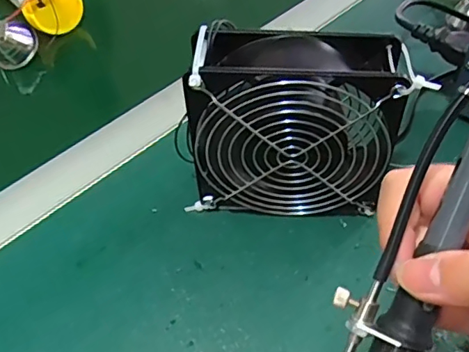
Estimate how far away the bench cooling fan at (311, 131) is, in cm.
32.3
